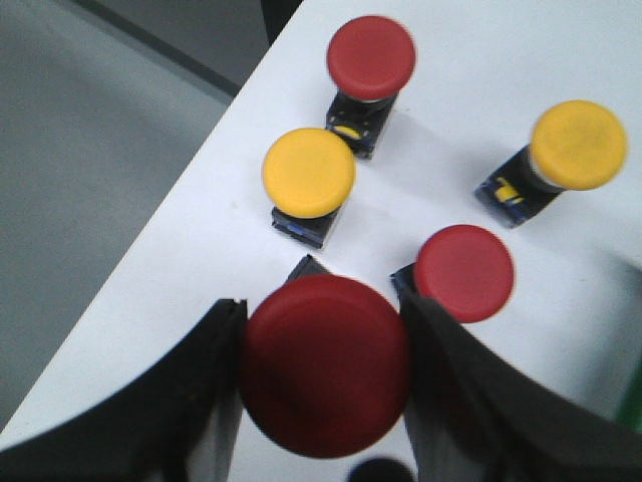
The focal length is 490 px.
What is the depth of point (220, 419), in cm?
9.6
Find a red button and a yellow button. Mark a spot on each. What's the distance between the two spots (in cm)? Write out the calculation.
Red button: at (324, 381), depth ~ 10.7 cm
Yellow button: at (308, 166), depth ~ 19.9 cm
Offset in the image plane ~ 5.7 cm
Depth offset = 19.9 - 10.7 = 9.2 cm
Total distance = sqrt(offset in the image plane**2 + depth offset**2) = sqrt(5.7**2 + 9.2**2) = 10.8 cm
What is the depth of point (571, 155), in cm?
19.9
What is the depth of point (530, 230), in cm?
26.9
